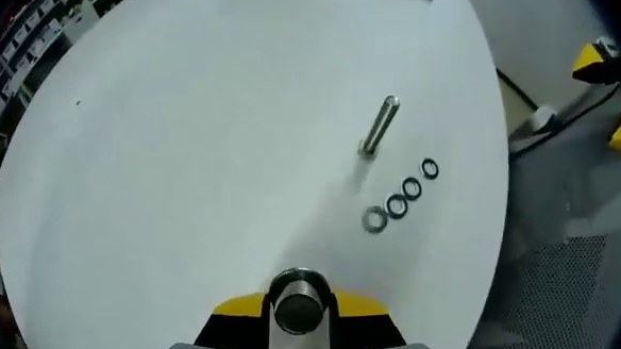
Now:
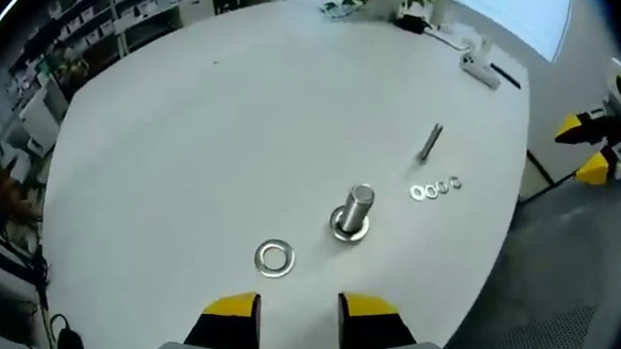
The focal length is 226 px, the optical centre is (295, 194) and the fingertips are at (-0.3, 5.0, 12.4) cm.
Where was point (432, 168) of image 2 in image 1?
[388, 158]
